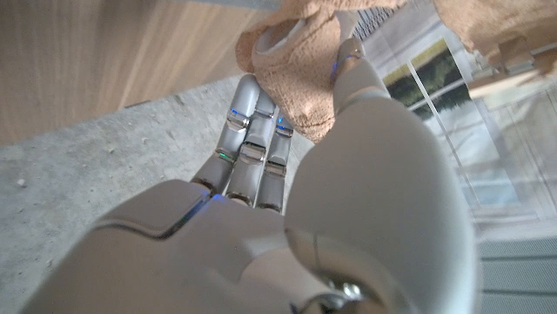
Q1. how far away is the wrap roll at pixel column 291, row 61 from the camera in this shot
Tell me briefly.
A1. It's about 0.100m away.

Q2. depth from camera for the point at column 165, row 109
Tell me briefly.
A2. Estimated at 0.387m.

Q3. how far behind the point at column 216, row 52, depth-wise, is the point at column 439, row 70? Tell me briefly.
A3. It's 0.174m farther away.

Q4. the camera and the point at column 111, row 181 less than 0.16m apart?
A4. No

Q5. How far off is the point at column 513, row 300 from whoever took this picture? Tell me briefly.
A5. It's 1.020m away.

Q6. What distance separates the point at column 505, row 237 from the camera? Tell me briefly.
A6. Estimated at 0.619m.

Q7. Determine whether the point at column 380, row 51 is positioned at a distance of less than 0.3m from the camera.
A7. No

